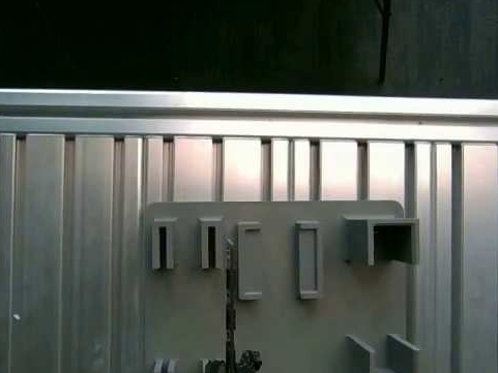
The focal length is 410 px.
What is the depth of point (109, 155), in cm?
33.0
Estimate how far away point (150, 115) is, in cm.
33.8
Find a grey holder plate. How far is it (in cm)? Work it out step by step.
Position in the image: (305, 299)
Endpoints: (145, 314), (406, 314)
Size in the image = 406 - 145 = 261 px
Real size ≈ 20.9 cm
Depth = focal length × real size / size in the image = 410 × 20.9 / 261 = 32.8 cm
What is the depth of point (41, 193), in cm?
32.8
